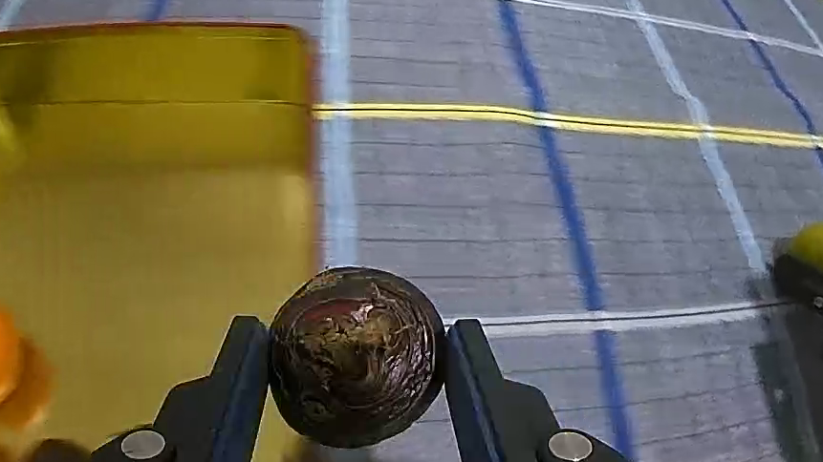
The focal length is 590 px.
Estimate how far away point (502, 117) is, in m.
0.28
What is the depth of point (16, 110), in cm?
25.8
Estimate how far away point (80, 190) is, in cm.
23.7
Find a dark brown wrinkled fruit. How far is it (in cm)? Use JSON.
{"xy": [358, 342], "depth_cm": 10.8}
